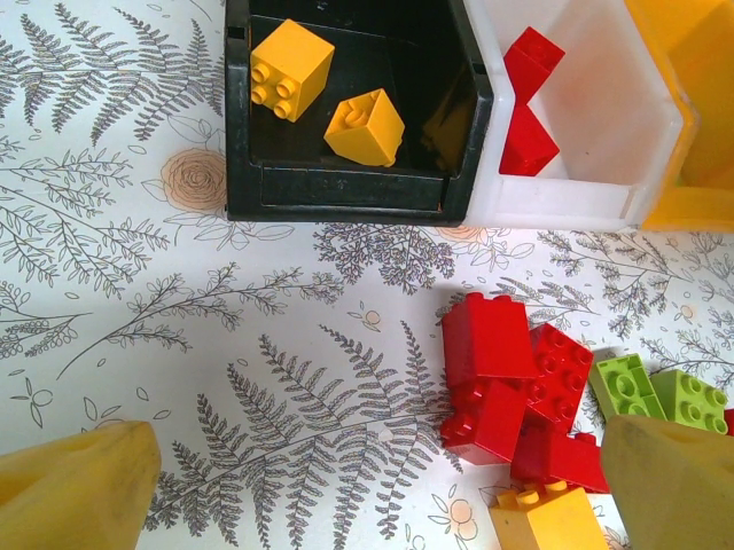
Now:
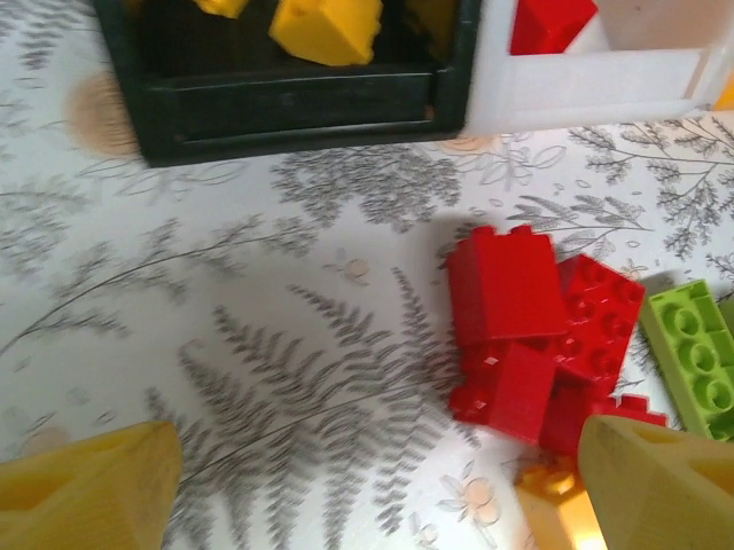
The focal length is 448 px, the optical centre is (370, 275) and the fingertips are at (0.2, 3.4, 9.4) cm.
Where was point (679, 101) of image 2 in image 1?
[616, 219]
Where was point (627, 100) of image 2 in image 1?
[580, 215]
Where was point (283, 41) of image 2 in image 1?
[331, 144]
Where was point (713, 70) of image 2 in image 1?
[639, 201]
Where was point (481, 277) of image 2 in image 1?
[472, 329]
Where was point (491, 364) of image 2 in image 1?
[478, 396]
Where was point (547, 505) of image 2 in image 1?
[520, 517]
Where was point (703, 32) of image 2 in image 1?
[630, 175]
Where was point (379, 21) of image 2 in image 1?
[401, 138]
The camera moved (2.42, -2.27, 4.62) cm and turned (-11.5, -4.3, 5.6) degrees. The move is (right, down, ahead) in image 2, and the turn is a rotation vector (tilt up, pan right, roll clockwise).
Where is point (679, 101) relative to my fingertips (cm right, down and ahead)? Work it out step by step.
Match in image 1: (616, 219)
Lens distortion: small
Corrected for the turn = (616, 219) rotated by (11.5, 4.3, -5.6) degrees = (665, 90)
Shift in x = 665 − 679 = -14 px
Pixels from centre = 665 − 370 = 295 px
Depth = (focal length × move right − pixels from centre × move ahead) / shift = (448 × 2.42 − 295 × 4.62) / (-14) = (1084.16 − 1362.9) / (-14) = -278.74 / (-14) = 19.9 cm
Right of the camera ≈ 13.9 cm
Down from the camera ≈ -7.9 cm
Offset = (right, down, depth) − fingertips = (13.9, -7.9, 19.9) − (0.2, 3.4, 9.4) = (13.7, -11.3, 10.5) cm
Between the fingers? no
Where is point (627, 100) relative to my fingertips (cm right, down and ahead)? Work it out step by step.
Match in image 1: (580, 215)
Lens distortion: small, but the shift is too small to rely on once the turn is undone
Estimated depth ≈ 18.7 cm
Right of the camera ≈ 10.9 cm
Down from the camera ≈ -7.4 cm
Offset = (right, down, depth) − fingertips = (10.9, -7.4, 18.7) − (0.2, 3.4, 9.4) = (10.7, -10.8, 9.3) cm
Between the fingers? no
